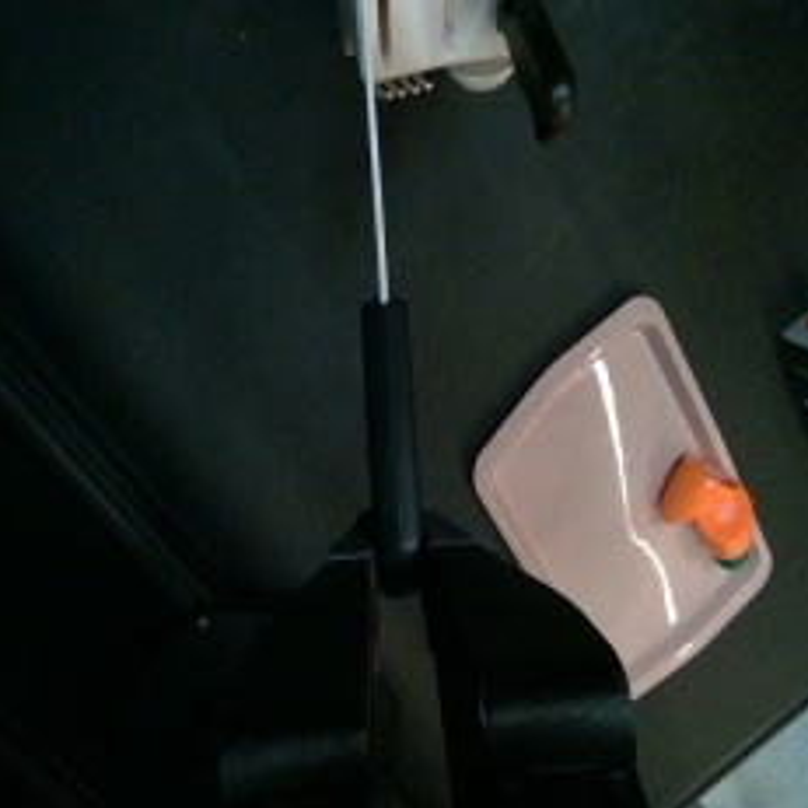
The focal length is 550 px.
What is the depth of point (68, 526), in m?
0.354
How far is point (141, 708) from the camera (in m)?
0.395
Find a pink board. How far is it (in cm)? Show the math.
Location: (624, 491)
Edge pixels: (543, 379), (735, 610)
Size in pixels = √((735 − 543)² + (610 − 379)²) = 300 px
True size ≈ 20.2 cm
Depth = focal length × true size / size in pixels = 550 × 20.2 / 300 = 37.0 cm
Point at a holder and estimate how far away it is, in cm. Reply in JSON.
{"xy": [445, 36], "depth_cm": 21.9}
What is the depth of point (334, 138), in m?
0.303
